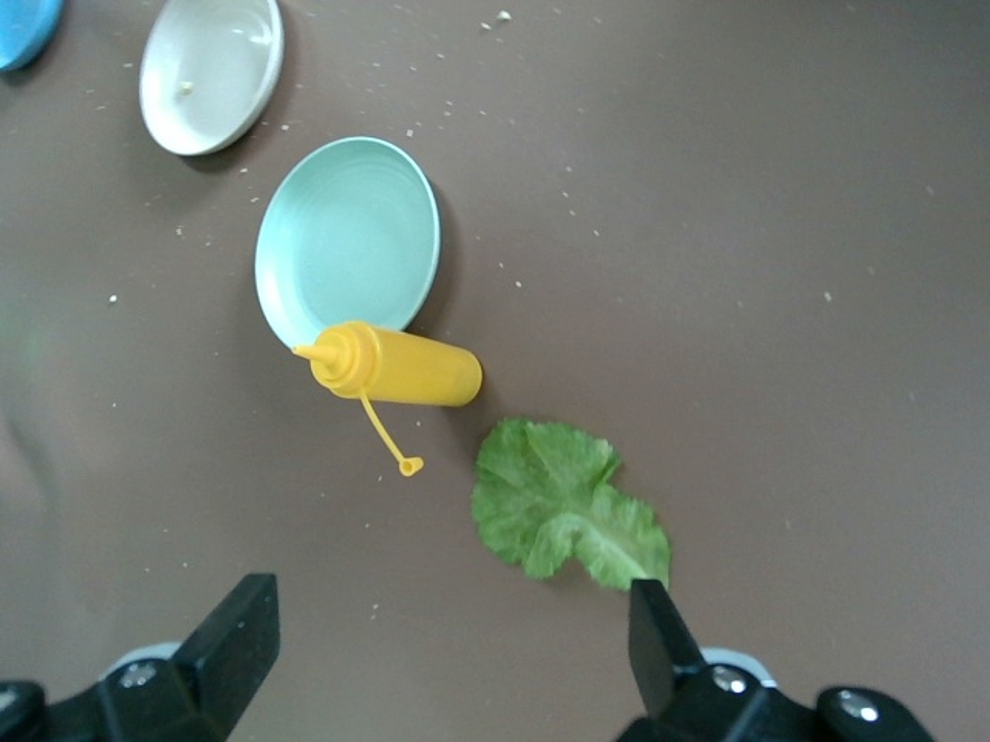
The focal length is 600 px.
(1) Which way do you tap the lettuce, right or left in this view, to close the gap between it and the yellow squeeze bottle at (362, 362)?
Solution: left
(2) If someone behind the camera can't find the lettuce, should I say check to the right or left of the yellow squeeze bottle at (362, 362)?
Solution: right
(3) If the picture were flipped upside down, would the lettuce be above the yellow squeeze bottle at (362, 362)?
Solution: yes
